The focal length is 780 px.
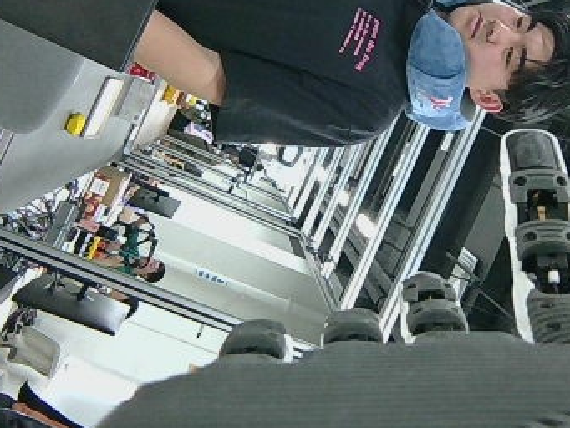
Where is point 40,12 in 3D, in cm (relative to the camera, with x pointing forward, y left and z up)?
(61.1, 18.7, 15.5)

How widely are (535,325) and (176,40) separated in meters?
0.926

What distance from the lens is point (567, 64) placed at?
3.726 feet

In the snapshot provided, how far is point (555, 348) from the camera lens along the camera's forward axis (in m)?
0.091

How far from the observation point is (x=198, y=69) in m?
1.062

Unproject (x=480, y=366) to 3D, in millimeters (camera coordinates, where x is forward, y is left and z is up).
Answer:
(89, -22, -18)

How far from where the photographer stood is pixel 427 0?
118.3cm

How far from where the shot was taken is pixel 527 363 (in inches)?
3.47

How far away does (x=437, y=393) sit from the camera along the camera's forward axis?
0.085 meters

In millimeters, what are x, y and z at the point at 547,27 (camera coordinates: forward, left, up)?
(1141, -403, 286)

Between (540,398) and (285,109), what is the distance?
1.071 metres

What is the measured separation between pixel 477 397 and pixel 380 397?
0.034 feet

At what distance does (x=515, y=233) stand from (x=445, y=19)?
1.038 metres

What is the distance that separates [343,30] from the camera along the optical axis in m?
1.126

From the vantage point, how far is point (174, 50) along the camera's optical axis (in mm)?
1040

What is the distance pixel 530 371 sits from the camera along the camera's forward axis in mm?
87
